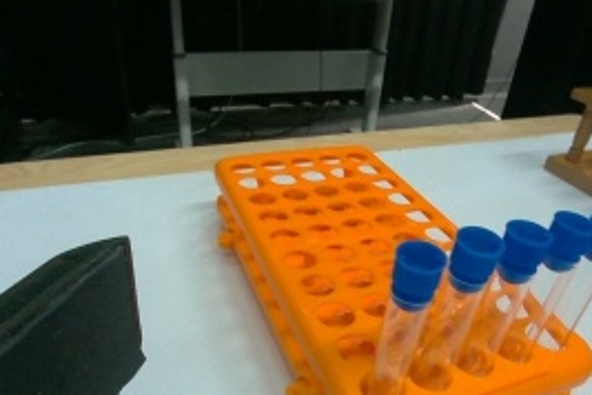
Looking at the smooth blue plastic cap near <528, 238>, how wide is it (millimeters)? 13 millimeters
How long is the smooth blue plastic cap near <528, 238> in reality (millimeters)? 22 millimeters
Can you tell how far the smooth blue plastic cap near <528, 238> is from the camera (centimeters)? 17.4 centimeters
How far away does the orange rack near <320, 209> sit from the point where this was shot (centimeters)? 30.5 centimeters
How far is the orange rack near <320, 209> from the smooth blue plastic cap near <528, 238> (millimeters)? 153 millimeters
